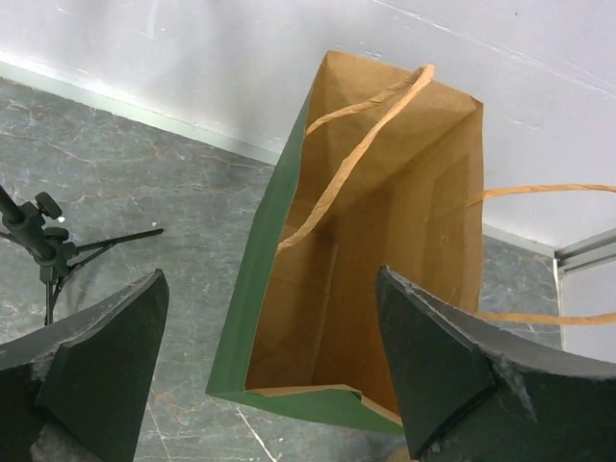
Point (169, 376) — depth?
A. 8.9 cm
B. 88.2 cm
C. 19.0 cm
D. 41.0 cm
D. 41.0 cm

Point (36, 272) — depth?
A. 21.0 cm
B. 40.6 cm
B. 40.6 cm

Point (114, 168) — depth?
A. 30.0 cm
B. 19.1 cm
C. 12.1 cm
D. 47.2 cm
D. 47.2 cm

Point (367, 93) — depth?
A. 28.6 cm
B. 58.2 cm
A. 28.6 cm

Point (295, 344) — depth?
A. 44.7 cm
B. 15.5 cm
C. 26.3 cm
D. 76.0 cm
A. 44.7 cm

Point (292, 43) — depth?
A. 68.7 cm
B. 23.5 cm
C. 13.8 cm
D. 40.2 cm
D. 40.2 cm

